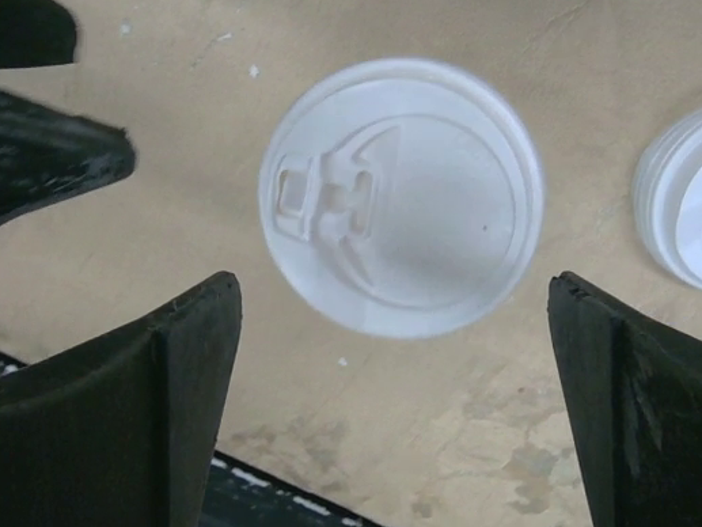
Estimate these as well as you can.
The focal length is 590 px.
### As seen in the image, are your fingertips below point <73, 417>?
No.

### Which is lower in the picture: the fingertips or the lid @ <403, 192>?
In the picture, the fingertips appear lower than the lid @ <403, 192>.

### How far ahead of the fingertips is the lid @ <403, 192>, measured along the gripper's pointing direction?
About 0.036 meters along the axis.

